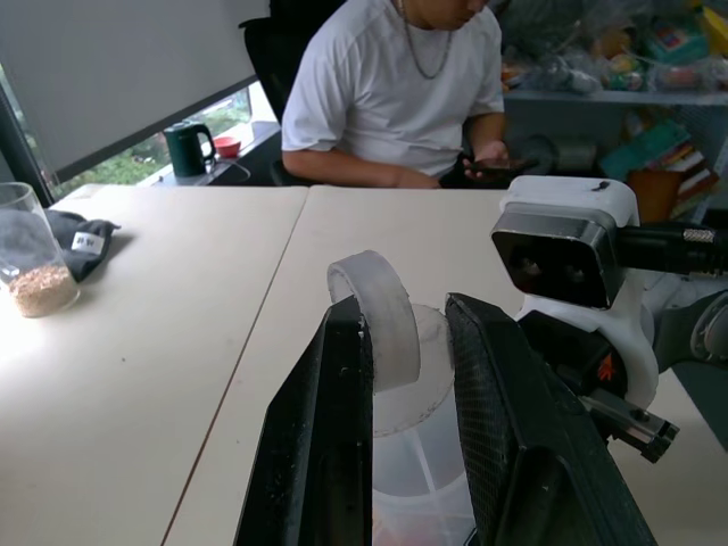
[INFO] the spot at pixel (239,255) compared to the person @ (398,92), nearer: spot at pixel (239,255)
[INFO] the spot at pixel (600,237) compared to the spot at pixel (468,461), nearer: spot at pixel (468,461)
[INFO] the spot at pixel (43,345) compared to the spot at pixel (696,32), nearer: spot at pixel (43,345)
